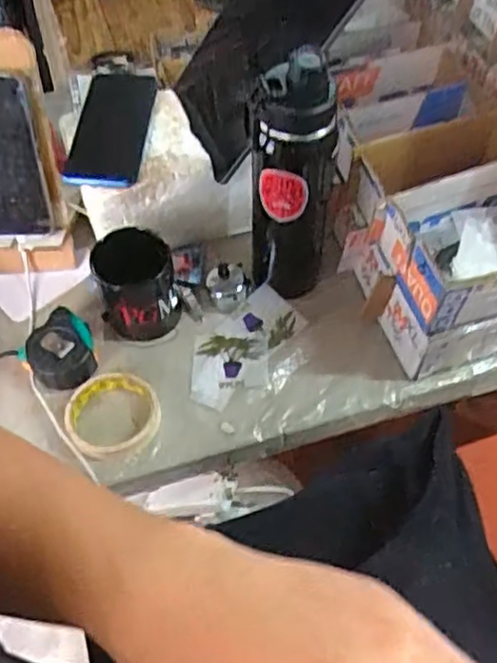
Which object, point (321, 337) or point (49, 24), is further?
point (49, 24)

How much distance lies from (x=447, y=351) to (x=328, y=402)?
13.4 cm

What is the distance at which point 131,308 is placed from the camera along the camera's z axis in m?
0.714

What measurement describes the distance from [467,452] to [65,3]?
3.574 ft

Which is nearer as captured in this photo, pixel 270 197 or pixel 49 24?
pixel 270 197

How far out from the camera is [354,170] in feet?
2.341

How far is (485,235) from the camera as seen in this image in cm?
68.2

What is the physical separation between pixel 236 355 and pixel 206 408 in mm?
74

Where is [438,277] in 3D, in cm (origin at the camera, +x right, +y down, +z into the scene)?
(18.1, -5.1, 63.7)

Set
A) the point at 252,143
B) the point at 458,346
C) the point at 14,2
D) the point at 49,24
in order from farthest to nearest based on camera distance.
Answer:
the point at 14,2, the point at 49,24, the point at 458,346, the point at 252,143

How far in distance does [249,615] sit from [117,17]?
1.272m

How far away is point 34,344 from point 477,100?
577 millimetres

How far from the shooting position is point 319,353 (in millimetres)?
735

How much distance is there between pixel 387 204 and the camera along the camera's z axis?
662mm

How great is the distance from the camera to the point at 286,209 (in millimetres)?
662

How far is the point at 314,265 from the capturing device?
0.794 metres

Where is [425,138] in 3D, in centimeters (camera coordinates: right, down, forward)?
(18.6, -20.3, 71.1)

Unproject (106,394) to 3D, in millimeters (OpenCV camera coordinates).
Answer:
(-152, 68, 718)

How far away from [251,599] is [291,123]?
45.3 centimetres

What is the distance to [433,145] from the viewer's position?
721mm

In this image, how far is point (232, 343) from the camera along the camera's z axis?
751mm

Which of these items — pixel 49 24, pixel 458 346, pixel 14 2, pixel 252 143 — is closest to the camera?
pixel 252 143

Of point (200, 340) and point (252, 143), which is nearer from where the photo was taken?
point (252, 143)
